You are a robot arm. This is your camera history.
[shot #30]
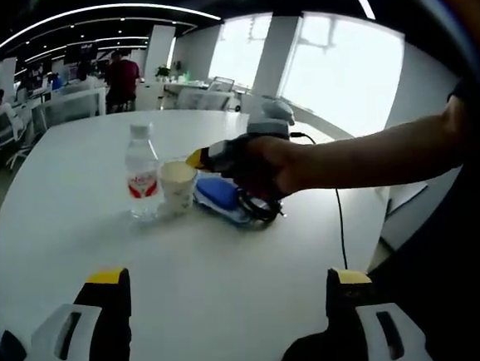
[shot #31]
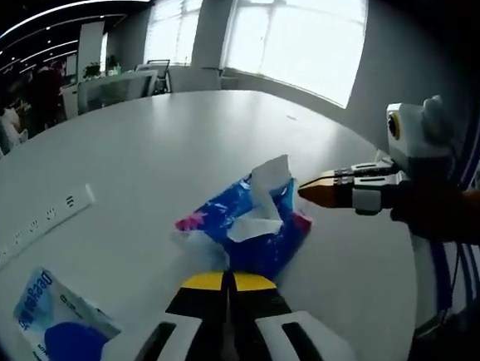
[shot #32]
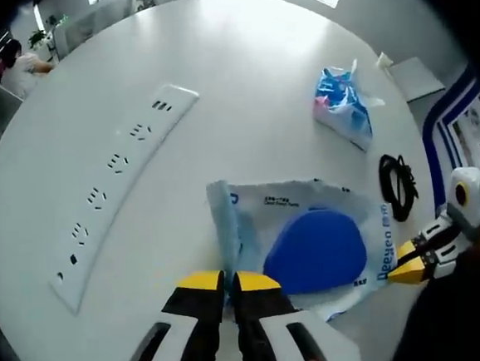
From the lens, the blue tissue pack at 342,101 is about 19.7 cm away.
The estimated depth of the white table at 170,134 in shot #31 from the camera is 41.9 cm.
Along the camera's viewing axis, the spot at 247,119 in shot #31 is 57.6 cm out.
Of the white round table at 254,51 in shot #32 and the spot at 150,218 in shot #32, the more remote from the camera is the white round table at 254,51 in shot #32.
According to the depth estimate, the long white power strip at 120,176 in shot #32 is 17.2 cm from the camera.
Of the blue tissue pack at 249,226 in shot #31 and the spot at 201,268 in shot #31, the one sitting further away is the spot at 201,268 in shot #31.
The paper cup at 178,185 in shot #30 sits 29.7 cm from the camera.
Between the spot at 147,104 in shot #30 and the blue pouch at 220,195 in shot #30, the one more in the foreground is the blue pouch at 220,195 in shot #30.
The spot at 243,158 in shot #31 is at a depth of 37.8 cm.
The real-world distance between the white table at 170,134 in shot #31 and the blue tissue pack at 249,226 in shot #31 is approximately 37.2 cm.
